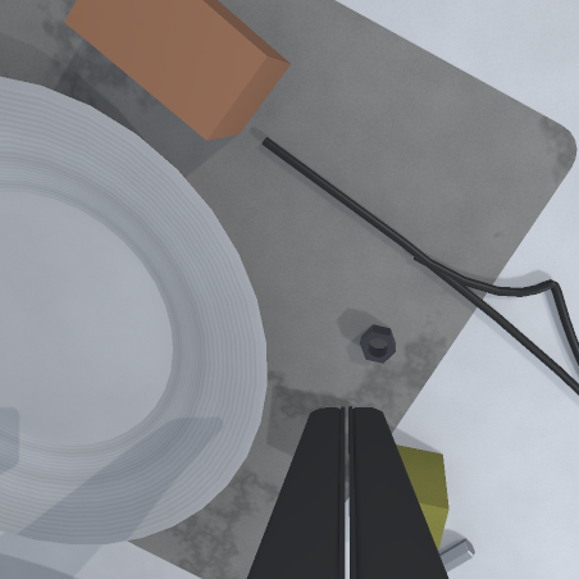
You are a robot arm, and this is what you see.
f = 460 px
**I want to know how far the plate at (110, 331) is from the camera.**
It's roughly 20.1 centimetres from the lens.

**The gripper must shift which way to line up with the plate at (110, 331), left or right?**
Left, I think.

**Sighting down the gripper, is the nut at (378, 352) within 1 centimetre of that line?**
no

